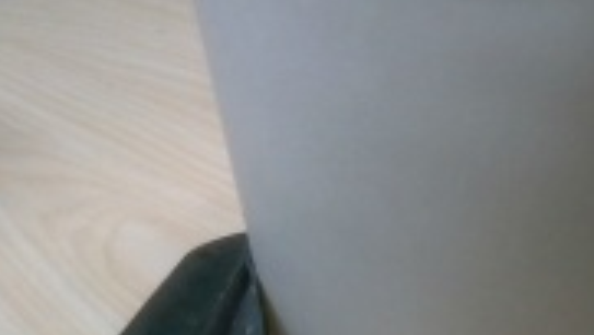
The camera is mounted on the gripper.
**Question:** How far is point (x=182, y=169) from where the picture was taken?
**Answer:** 31.1 centimeters.

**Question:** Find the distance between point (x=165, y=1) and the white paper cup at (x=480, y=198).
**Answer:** 51.6 centimeters.

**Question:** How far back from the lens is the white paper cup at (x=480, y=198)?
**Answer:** 5.3 centimeters.

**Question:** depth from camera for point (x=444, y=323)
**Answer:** 6.0 centimeters.

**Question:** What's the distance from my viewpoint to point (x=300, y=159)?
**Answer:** 6.0 centimeters.

